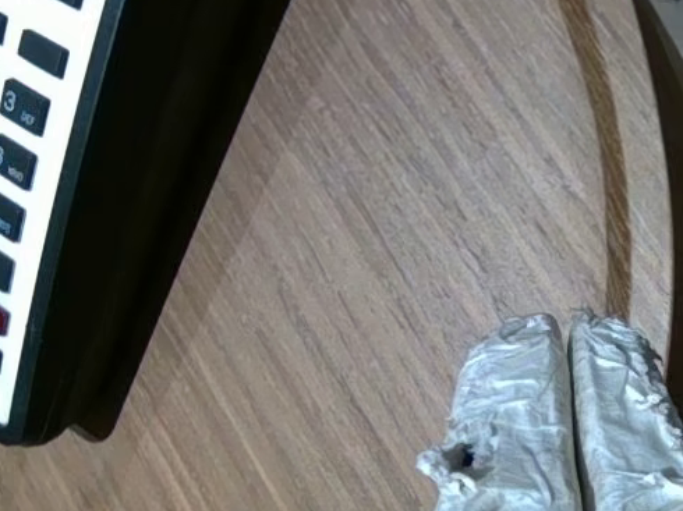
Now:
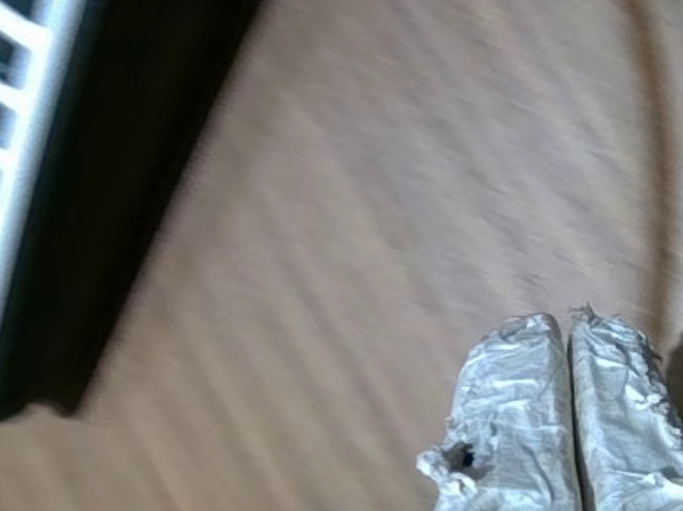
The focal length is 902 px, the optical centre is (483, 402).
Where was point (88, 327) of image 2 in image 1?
[102, 357]
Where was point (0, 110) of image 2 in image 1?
[30, 158]
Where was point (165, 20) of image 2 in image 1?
[167, 76]
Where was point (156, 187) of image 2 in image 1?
[163, 226]
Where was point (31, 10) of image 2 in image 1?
[57, 68]
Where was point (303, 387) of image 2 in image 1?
[298, 406]
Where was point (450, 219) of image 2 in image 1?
[428, 248]
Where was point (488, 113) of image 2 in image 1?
[459, 151]
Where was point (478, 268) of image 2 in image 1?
[455, 291]
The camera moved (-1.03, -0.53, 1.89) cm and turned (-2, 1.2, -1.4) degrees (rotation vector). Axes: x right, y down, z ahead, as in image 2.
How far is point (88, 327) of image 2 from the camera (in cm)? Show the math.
Match in image 1: (102, 357)
Lens distortion: small
With the camera's turn undone = (102, 357) rotated by (2, -1.2, 1.4) degrees = (80, 315)
Shift in y = 315 - 327 = -12 px
Pixels from centre = 315 - 402 = -87 px
Depth = (focal length * move down - pixels from centre * move ahead) / shift = (902 * (-0.53) - (-87) * 1.89) / (-12) = (-478.06 - (-164.43)) / (-12) = -313.63 / (-12) = 26.1 cm
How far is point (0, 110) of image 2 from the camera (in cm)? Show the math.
Match in image 1: (30, 158)
Lens distortion: small
With the camera's turn undone = (30, 158) rotated by (2, -1.2, 1.4) degrees = (8, 109)
Shift in x = 8 - 0 = 8 px, too small to triangulate
Depth ≈ 21.0 cm
